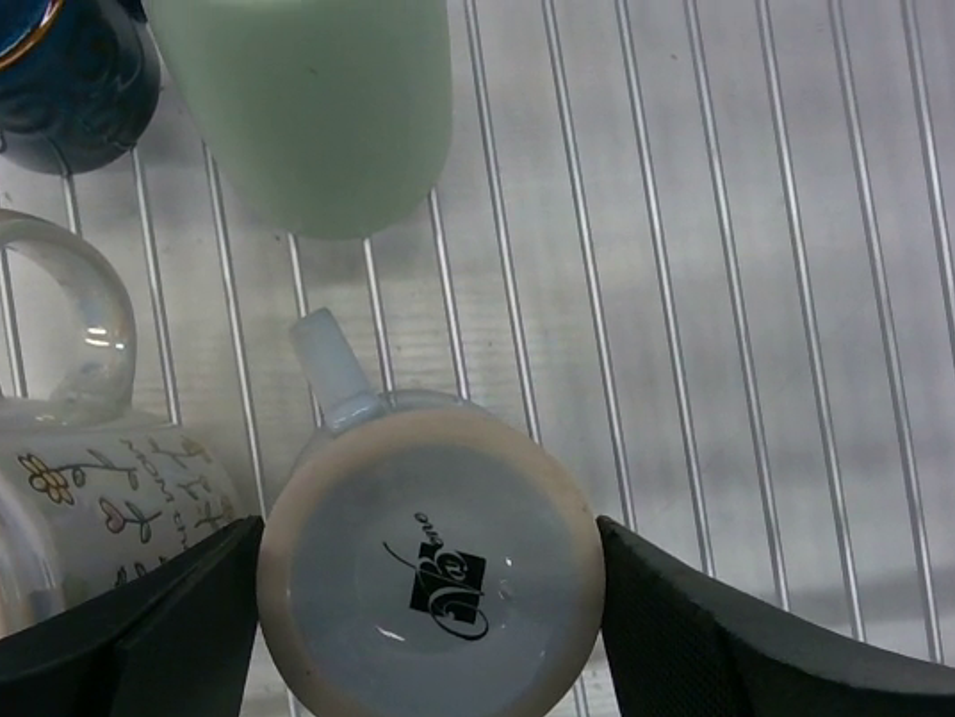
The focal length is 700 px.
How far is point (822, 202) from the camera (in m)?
0.275
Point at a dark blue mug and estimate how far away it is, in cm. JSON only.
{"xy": [52, 81], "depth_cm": 17.9}
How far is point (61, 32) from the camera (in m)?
0.170
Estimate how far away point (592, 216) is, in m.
0.275
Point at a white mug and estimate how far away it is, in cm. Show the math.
Pixel: (433, 566)
Edge pixels: (285, 491), (576, 674)
Size in the image = sqrt((576 - 285)^2 + (674 - 491)^2) = 344 px
Actual size: about 6.4 cm
Distance = focal length * actual size / size in the image = 700 * 6.4 / 344 = 13.0 cm
